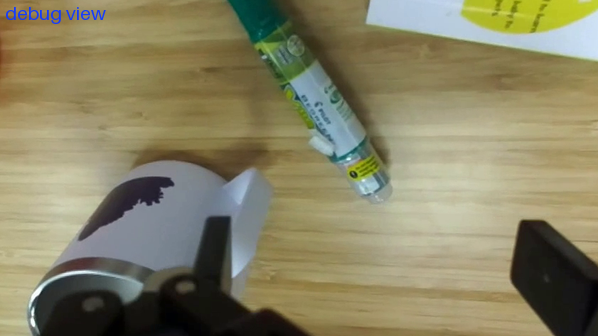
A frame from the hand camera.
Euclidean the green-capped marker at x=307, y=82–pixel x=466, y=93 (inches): 3.1
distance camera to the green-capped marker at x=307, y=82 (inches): 9.2
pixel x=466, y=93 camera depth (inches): 9.9
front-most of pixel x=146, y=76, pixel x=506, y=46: pixel x=506, y=46
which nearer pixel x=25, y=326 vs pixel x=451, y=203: pixel x=451, y=203
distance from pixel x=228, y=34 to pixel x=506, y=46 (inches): 4.9
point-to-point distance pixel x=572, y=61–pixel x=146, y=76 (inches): 8.0
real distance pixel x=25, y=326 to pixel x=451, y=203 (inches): 13.4
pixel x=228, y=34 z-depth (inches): 9.8
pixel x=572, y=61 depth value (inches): 9.3
